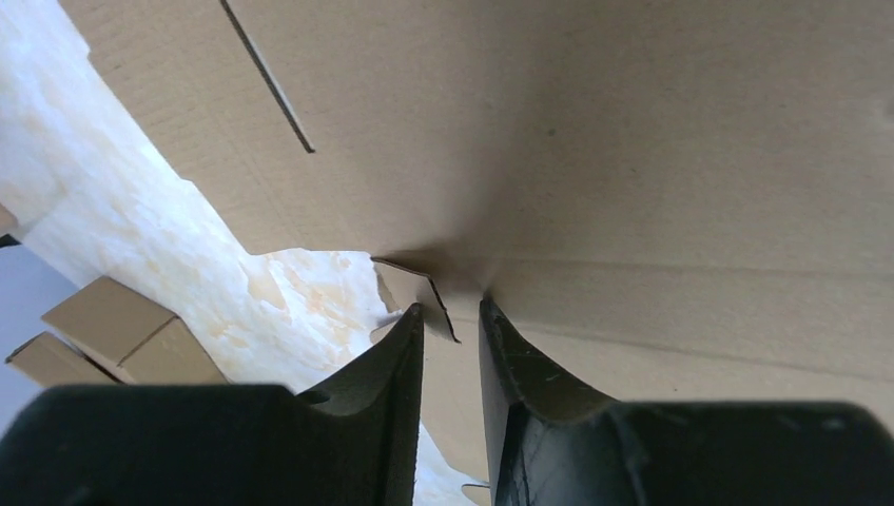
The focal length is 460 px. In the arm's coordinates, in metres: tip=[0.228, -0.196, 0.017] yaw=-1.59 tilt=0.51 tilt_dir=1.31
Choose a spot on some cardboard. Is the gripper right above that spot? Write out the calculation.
Cardboard: pixel (41, 358)
Spot straight below the gripper: (465, 296)
Offset right in the image ≈ -0.344 m
Offset up in the image ≈ -0.195 m
Image right, in the arm's axes = (cos(yaw), sin(yaw)) = (cos(-1.59), sin(-1.59)) = (-0.019, -1.000)
Image up, in the arm's axes = (-sin(yaw), cos(yaw)) = (1.000, -0.019)
Move = offset right × image right + offset up × image up = -0.344 × (-0.019, -1.000) + (-0.195) × (1.000, -0.019) = (-0.188, 0.348) m
New position = tip + move = (0.228, -0.196) + (-0.188, 0.348) = (0.040, 0.152) m
Distance to move = √((-0.188)² + 0.348²) = 0.396 m
Lined up (within 0.02 m)? 0.396 ≥ 0.02, so no
